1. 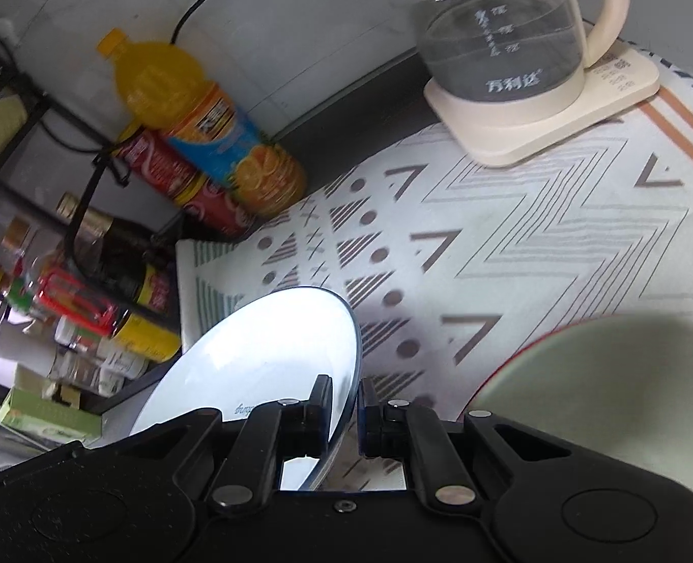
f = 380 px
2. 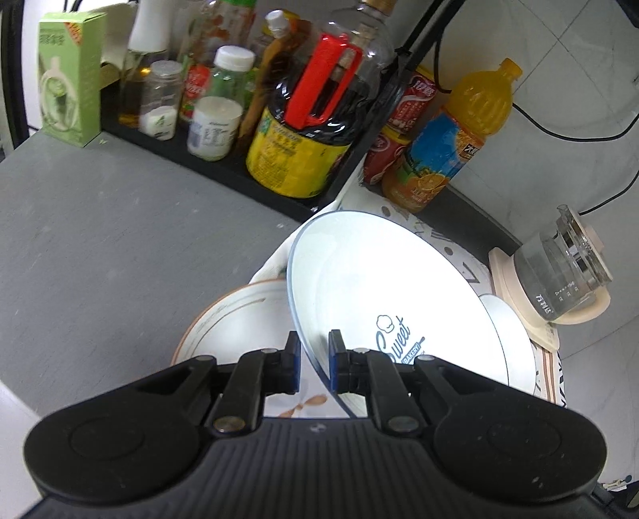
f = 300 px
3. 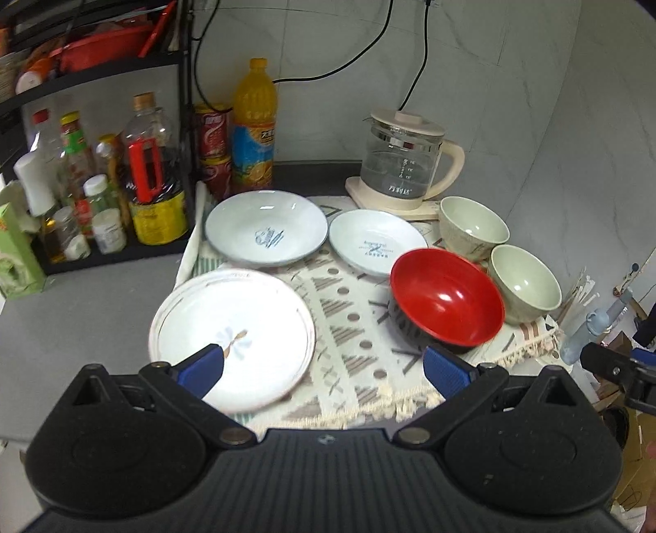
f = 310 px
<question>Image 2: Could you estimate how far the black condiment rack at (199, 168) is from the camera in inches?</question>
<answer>11.9</answer>
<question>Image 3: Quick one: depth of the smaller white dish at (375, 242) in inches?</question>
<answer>20.9</answer>
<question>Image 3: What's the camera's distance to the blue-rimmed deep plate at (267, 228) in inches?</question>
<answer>20.5</answer>
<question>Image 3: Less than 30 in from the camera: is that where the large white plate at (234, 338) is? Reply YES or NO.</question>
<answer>YES</answer>
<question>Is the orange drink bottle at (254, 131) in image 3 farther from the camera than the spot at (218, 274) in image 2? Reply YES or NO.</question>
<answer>YES</answer>
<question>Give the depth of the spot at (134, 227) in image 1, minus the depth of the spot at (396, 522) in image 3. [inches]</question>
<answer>14.2</answer>
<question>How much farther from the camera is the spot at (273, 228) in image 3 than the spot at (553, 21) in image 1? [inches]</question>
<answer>13.1</answer>
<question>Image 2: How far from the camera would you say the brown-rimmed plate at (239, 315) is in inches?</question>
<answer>8.5</answer>
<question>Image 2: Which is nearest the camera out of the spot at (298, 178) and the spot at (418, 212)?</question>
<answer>spot at (298, 178)</answer>
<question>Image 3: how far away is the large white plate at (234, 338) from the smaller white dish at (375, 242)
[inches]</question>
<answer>11.7</answer>
